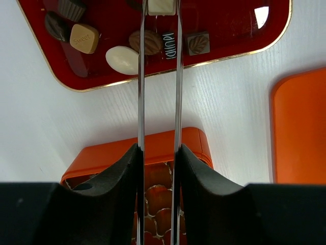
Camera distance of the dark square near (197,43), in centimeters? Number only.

19.2

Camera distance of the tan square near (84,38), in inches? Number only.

7.9

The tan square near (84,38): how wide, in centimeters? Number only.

2.7

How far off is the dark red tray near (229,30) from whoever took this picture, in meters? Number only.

0.197

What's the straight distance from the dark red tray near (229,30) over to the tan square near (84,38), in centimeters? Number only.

14.6

